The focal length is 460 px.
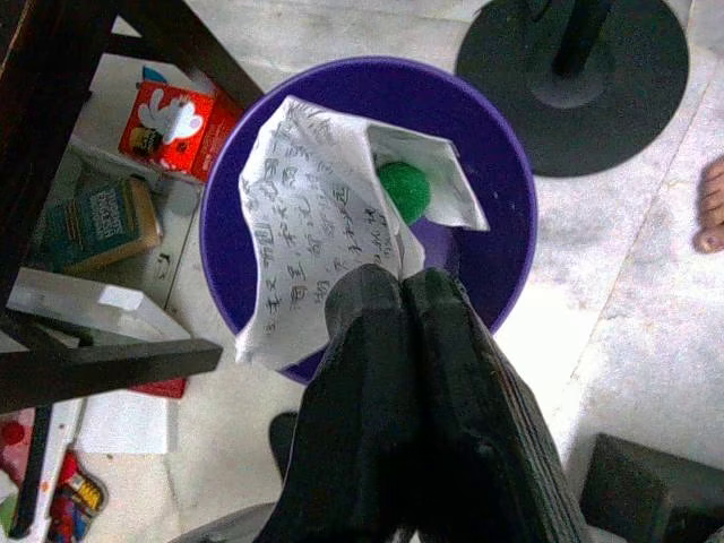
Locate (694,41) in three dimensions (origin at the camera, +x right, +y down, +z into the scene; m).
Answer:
(0.449, -0.304, 0.617)

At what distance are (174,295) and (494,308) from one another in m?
0.537

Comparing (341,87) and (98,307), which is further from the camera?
(98,307)

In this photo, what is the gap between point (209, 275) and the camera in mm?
389

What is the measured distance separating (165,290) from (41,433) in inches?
10.61

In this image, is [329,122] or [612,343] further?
[612,343]

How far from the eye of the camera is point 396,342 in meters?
0.068

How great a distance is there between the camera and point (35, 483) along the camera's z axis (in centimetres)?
67.7

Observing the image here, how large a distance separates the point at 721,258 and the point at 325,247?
0.644 metres

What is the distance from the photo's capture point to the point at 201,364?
65.4cm

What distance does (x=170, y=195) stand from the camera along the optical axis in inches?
29.12

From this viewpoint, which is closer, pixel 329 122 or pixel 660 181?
pixel 329 122

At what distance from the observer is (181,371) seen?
0.611m

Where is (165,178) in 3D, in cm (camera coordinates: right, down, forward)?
(-30.9, -14.4, 73.8)

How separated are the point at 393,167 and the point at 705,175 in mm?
631

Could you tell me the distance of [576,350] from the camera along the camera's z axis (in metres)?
0.607

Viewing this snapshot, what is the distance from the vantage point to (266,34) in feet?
2.403

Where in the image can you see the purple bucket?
[498,242]
